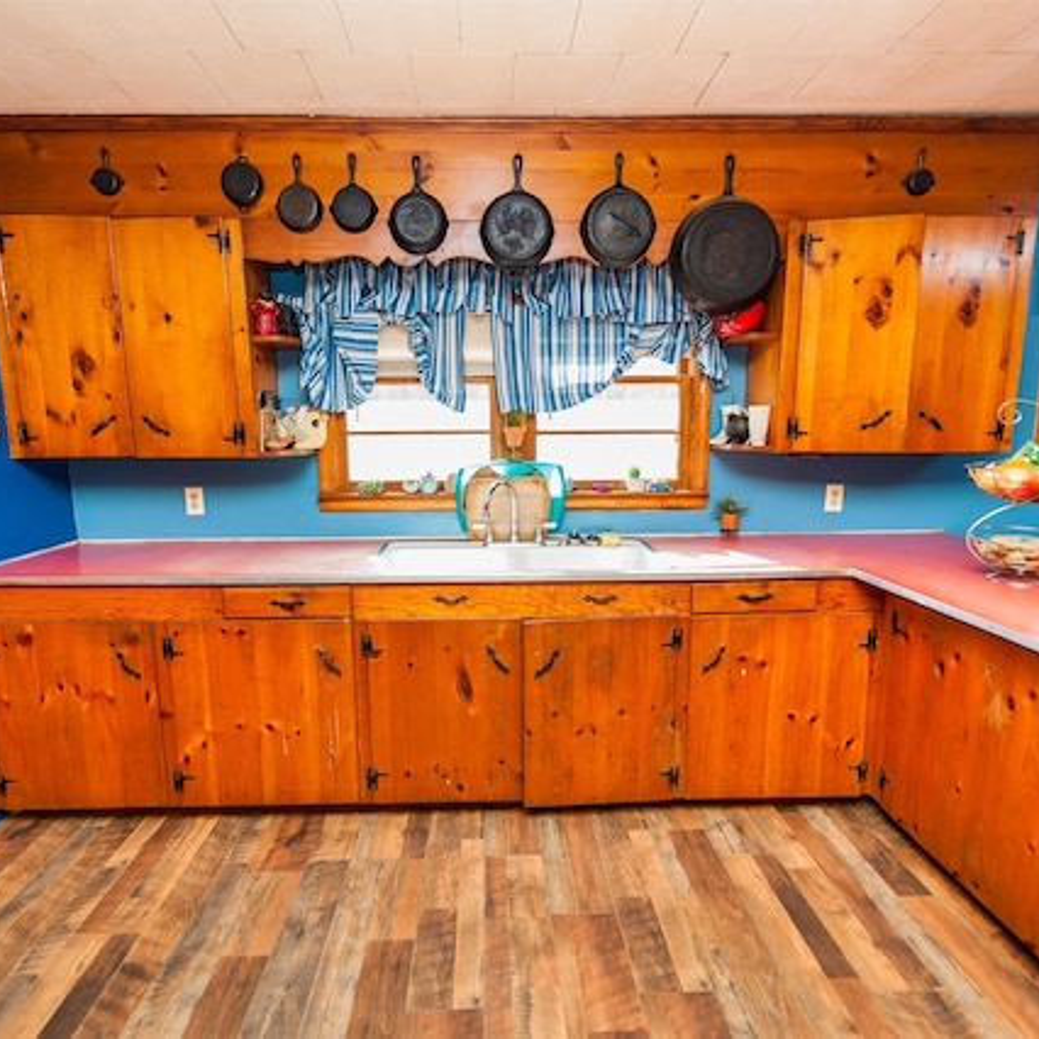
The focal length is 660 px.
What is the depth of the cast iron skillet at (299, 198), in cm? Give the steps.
Endpoints: (291, 158), (321, 220)
Actual size ≈ 24.2 cm
Size in pixels = √((321 - 291)² + (220 - 158)²) = 69 px
Distance from the camera = focal length × actual size / size in pixels = 660 × 24.2 / 69 = 231.5 cm
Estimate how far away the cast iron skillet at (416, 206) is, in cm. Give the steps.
Endpoints: (412, 157), (447, 234)
Actual size ≈ 29.6 cm
Size in pixels = √((447 - 412)² + (234 - 157)²) = 85 px
Distance from the camera = focal length × actual size / size in pixels = 660 × 29.6 / 85 = 229.8 cm
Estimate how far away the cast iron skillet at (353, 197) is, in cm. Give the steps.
Endpoints: (346, 157), (374, 222)
Actual size ≈ 24.8 cm
Size in pixels = √((374 - 346)² + (222 - 157)²) = 71 px
Distance from the camera = focal length × actual size / size in pixels = 660 × 24.8 / 71 = 230.5 cm
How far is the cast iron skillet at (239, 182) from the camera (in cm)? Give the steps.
Endpoints: (224, 165), (259, 200)
Actual size ≈ 17.1 cm
Size in pixels = √((259 - 224)² + (200 - 165)²) = 49 px
Distance from the camera = focal length × actual size / size in pixels = 660 × 17.1 / 49 = 230.3 cm
